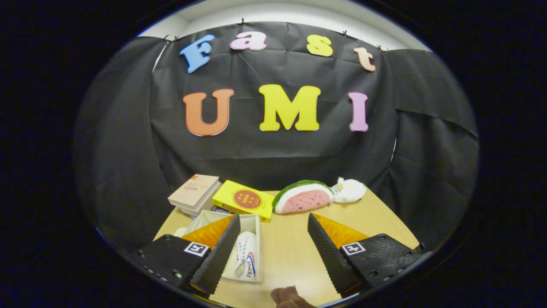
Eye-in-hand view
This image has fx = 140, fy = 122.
If you stretched a string from the point at (258, 120) straight to the point at (394, 160), how long would it be in inches? Roughly is fine.
Answer: 45
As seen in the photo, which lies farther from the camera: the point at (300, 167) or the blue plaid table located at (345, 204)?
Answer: Blue plaid table not visible.
From the camera's point of view, is the wooden table located at (290, 252) or the point at (335, 185) farther away?
Answer: point at (335, 185)
